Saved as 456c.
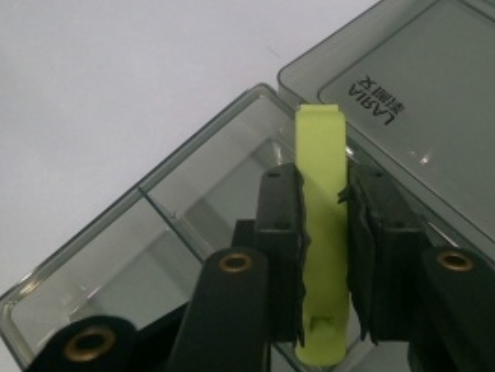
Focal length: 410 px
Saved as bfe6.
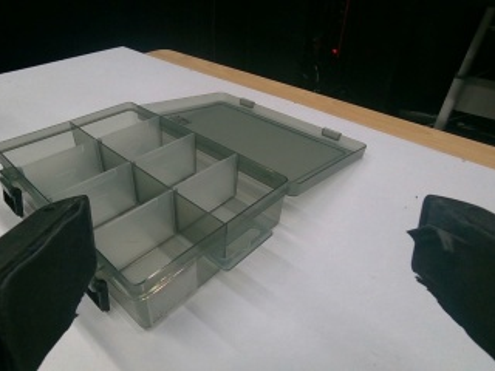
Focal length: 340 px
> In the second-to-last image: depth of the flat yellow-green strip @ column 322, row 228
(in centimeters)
8.9 cm
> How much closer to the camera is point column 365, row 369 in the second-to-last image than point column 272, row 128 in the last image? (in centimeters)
22.1 cm
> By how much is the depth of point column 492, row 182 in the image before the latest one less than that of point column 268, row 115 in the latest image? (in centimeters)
23.4 cm
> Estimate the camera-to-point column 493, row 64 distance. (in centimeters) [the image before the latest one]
18.8 cm
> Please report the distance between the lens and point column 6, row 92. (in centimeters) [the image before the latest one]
24.1 cm
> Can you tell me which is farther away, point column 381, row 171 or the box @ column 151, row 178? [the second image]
Point column 381, row 171
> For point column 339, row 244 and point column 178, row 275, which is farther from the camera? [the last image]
Point column 339, row 244
